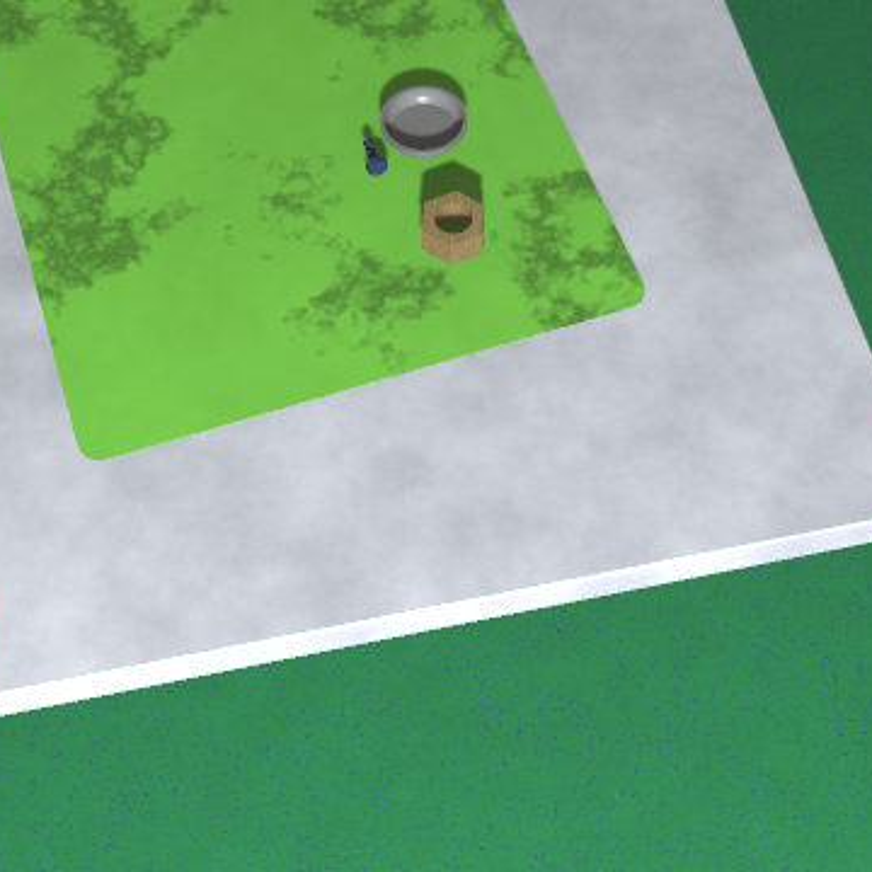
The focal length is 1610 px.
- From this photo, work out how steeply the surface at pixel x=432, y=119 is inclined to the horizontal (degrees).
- Approximately 1°
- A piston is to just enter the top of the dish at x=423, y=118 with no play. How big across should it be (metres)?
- Approximately 0.053 m
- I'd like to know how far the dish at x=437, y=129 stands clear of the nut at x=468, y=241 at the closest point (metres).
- Approximately 0.041 m
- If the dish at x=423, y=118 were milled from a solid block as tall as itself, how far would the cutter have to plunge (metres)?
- Approximately 0.010 m
